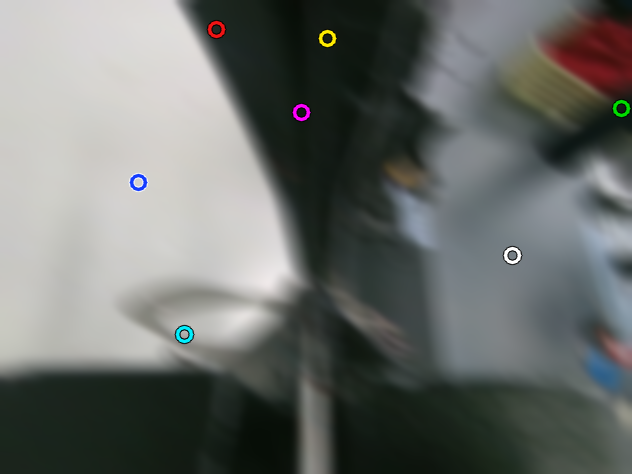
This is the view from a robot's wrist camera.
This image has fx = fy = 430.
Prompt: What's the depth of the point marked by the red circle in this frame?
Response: 10.1 centimetres

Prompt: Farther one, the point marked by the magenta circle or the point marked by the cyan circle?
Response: The point marked by the cyan circle

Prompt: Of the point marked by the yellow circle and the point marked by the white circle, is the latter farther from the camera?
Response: Yes

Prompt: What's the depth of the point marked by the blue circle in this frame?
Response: 43.8 centimetres

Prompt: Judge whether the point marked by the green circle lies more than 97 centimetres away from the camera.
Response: No

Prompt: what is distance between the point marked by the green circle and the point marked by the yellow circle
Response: 70.1 centimetres

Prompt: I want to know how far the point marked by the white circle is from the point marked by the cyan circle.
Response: 46.0 centimetres

